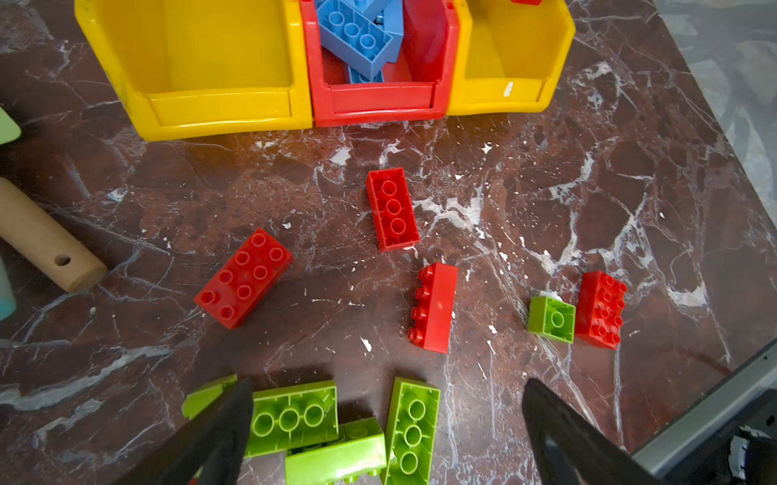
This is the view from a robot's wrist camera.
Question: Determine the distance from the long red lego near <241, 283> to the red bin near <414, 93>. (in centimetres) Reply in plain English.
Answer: I'd say 20.1 cm.

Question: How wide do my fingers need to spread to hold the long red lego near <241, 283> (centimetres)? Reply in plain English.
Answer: Somewhere near 3.4 cm.

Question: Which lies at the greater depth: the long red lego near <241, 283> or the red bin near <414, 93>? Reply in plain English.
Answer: The red bin is further away.

